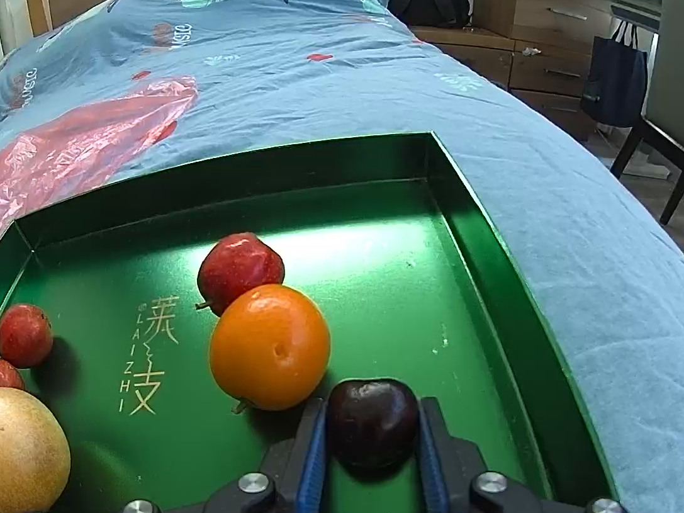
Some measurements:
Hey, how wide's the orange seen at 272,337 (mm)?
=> 38 millimeters.
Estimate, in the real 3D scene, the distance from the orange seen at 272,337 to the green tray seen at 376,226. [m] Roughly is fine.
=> 0.10 meters.
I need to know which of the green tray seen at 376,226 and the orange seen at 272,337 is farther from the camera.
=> The green tray.
